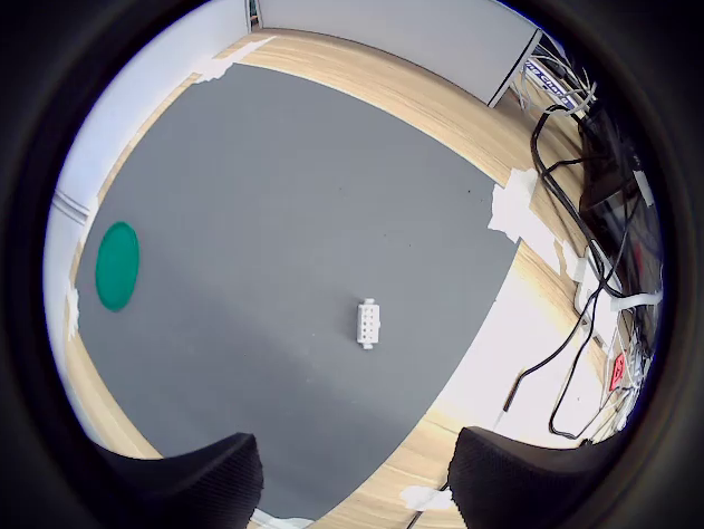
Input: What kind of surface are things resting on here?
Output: They rest on a grey mat or sheet taped down over a light wooden surface.
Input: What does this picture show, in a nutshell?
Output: It shows a gripper's view of a grey work area holding a green disc and a small white block with holes, with cables off to the side.
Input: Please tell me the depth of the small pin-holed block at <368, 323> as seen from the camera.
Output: 186 millimeters
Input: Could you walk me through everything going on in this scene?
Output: A round-edged view looks down on a grey sheet taped to a wooden surface, with a flat green disc on the left and a small white block with holes near the middle. Tangled cables and assorted clutter fill the right side, and pale panels stand along the top and left. Two dark gripper fingers poke in from the bottom.
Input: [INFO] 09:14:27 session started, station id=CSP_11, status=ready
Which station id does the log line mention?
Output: The station id in the log line is CSP_11.
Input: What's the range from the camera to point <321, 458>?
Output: 186 millimeters
